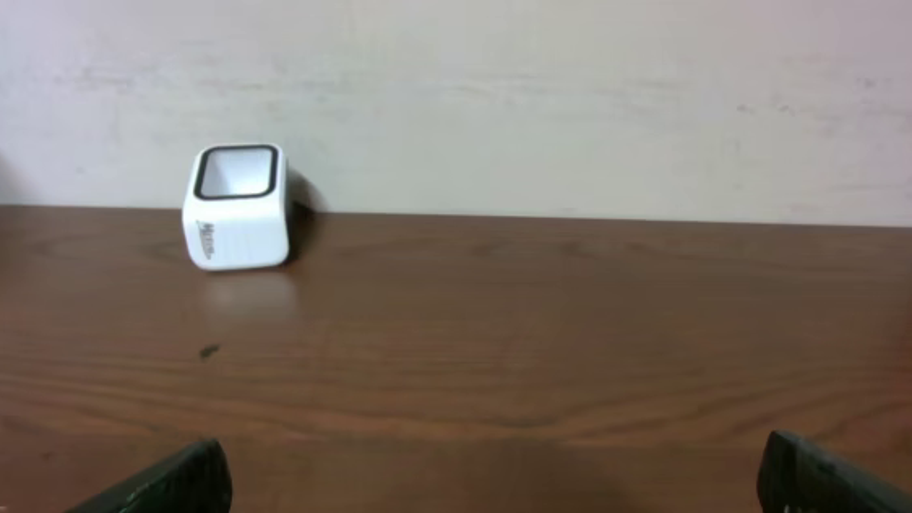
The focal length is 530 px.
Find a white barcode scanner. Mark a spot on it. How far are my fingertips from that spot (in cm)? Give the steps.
Where the fingertips would meet: pixel (484, 483), depth ≈ 9.5 cm
White barcode scanner: pixel (236, 203), depth ≈ 46.8 cm
Ahead = object depth − fingertip depth = 46.8 − 9.5 = 37.3 cm
Right of the fingertips ≈ -22.2 cm
Down from the fingertips ≈ -11.2 cm
Total distance = √(ahead² + right² + down²) = √(37.3² + (-22.2)² + (-11.2)²) = 44.8 cm
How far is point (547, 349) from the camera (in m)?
0.395
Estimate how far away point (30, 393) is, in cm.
34.4
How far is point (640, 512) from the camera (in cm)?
27.6
